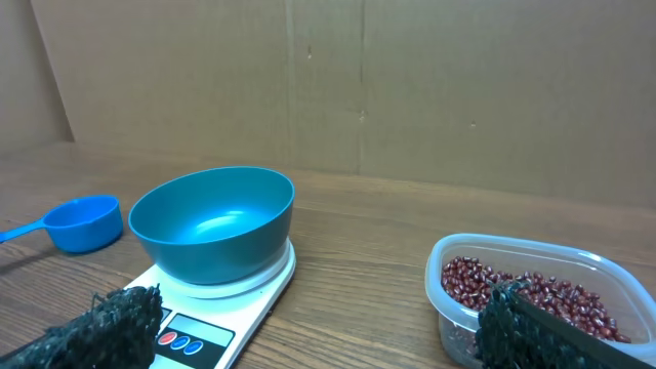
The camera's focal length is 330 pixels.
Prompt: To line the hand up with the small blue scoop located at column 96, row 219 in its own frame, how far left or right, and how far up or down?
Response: 11.8 inches to the left, 5.9 inches down

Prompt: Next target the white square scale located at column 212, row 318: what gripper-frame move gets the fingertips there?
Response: 4.1 inches to the left, 6.7 inches down, 6.1 inches forward

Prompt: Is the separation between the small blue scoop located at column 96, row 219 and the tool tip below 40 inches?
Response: yes

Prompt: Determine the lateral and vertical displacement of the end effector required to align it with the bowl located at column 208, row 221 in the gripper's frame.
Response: 5.9 inches to the left, 5.8 inches down

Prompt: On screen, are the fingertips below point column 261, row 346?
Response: no

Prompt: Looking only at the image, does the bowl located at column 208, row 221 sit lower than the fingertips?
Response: no

